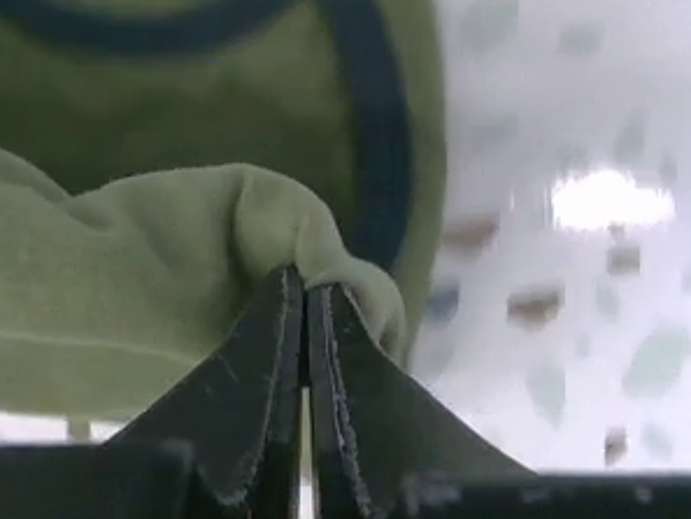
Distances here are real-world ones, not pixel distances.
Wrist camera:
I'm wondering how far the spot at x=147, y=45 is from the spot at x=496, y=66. It comes to 11.6 cm.
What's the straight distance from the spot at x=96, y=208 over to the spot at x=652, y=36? That's roughly 16.3 cm.
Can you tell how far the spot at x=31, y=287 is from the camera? 17.6 cm, roughly.
